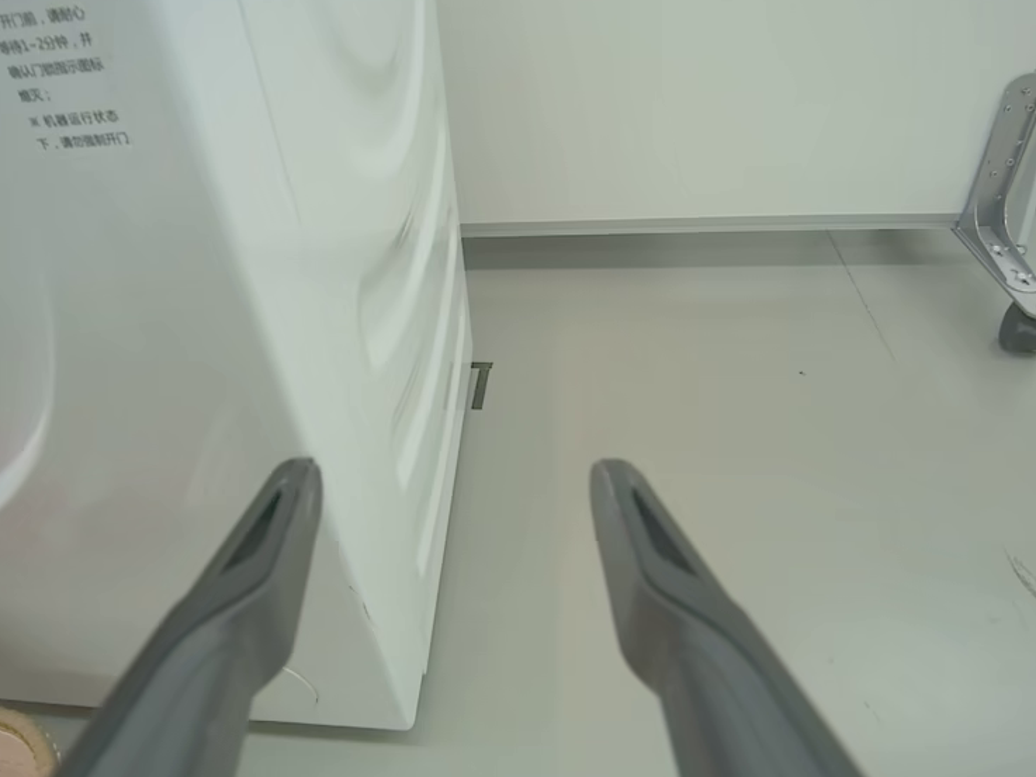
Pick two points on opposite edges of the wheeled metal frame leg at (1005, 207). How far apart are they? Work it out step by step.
Real size ≈ 26.8 cm
Endpoints: (997, 116), (1020, 352)
Size in the image = √((1020 - 997)² + (352 - 116)²) = 237 px
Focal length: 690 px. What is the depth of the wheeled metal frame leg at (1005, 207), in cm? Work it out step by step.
Depth = focal length × real size / size in the image = 690 × 26.8 / 237 = 78.0 cm
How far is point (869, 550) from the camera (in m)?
0.601
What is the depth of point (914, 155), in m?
0.778
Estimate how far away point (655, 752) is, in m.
0.500
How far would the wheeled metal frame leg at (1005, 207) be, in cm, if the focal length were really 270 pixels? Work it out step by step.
Depth = focal length × real size / size in the image = 270 × 26.8 / 237 = 30.5 cm
